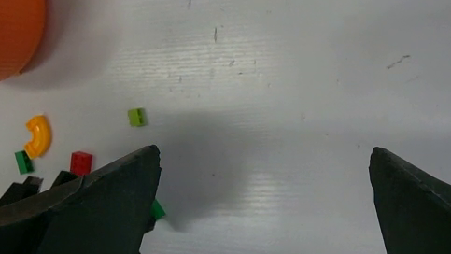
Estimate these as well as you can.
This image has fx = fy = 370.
After a 180-degree roll of the camera about its lens axis, is the green brick at <160, 214> pictured to the left or right of the green lego at <24, 164>? Format: JSON
Answer:
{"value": "left"}
Would turning the camera right reduce the error in centring the round orange plastic bowl at <8, 10>? Format: JSON
Answer:
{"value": "no"}
Which direction would be a mistaken instruction for sliding from the green lego at <24, 164> over to the green brick at <160, 214> in this image, left or right? Format: JSON
Answer:
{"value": "left"}
If the items were numbered upward starting from the bottom of the picture, which of the green brick at <160, 214> or the green lego at <24, 164> gets the larger number? Format: JSON
Answer:
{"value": "the green lego"}
